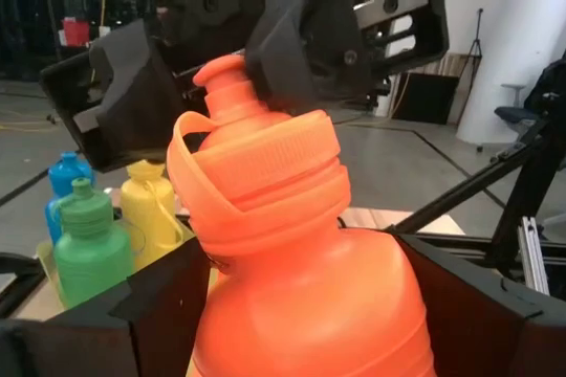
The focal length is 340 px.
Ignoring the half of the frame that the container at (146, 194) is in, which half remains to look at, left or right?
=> right
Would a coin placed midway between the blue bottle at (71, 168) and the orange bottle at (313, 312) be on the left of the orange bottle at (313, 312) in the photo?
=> yes
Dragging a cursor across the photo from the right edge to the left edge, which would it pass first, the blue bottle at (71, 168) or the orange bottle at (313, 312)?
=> the orange bottle
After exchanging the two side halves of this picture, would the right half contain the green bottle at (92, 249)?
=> yes
